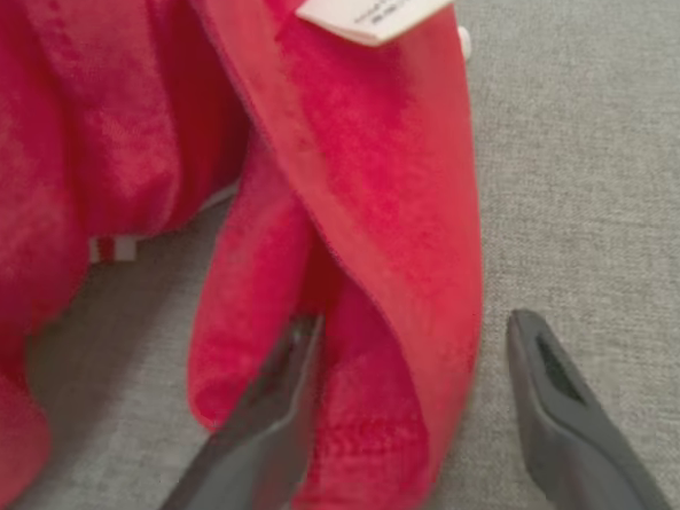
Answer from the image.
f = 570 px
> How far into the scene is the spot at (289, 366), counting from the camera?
0.096 m.
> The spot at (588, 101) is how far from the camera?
0.166 m.
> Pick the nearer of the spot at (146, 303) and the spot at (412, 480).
The spot at (412, 480).
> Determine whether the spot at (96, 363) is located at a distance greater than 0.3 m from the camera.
No.
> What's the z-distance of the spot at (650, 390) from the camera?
0.102 m.
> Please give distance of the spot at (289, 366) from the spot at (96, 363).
0.057 m.
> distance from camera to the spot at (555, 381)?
0.087 m.
